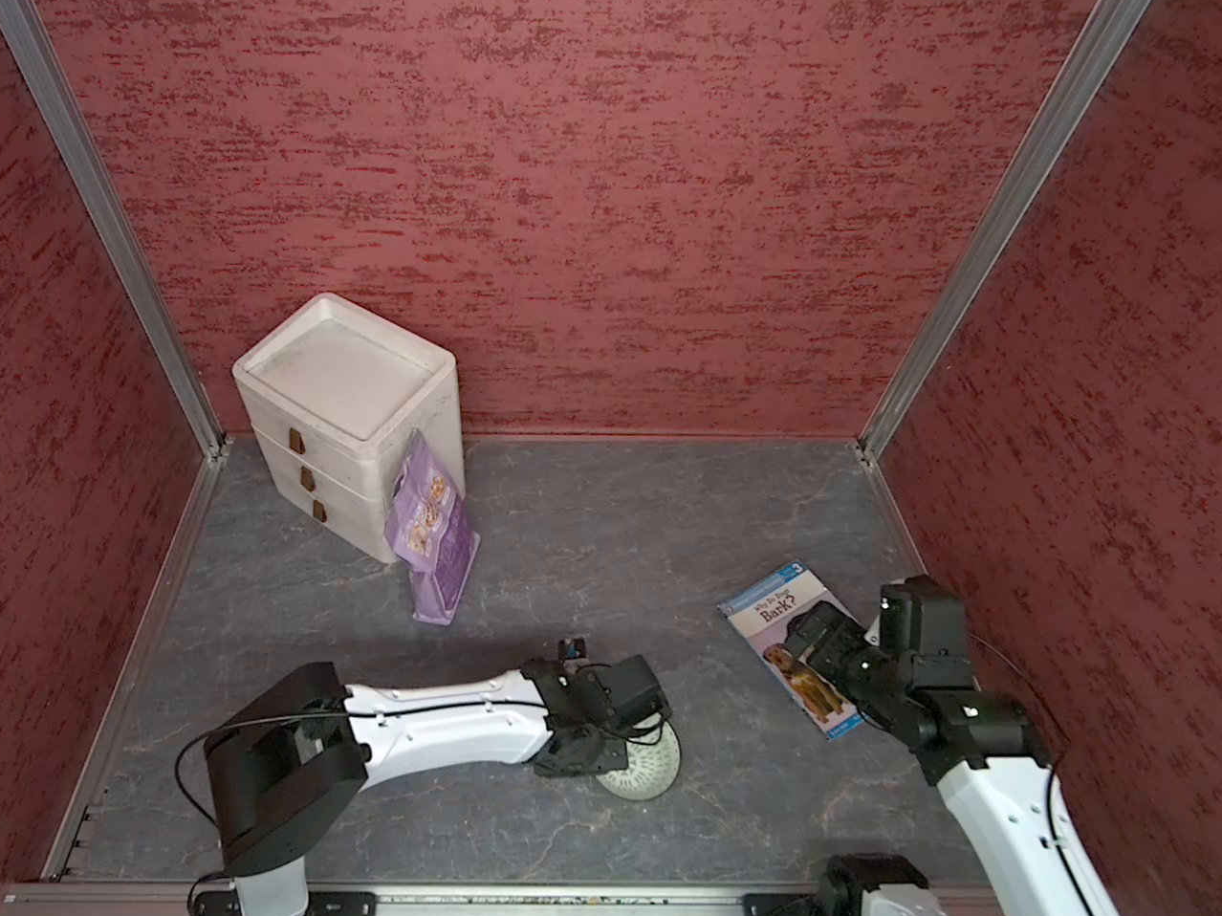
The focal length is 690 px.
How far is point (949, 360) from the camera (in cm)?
106.9
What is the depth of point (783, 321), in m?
1.081
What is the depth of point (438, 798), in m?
0.848
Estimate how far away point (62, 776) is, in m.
0.867
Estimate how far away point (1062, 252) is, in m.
0.855
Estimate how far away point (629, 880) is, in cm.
79.3
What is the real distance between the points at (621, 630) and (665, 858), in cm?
30.0
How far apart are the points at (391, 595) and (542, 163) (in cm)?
62.9
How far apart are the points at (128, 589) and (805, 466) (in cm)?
110.7
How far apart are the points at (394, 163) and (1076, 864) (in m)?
0.955
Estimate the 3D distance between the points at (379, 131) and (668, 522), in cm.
69.9
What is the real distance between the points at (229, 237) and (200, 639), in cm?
56.7
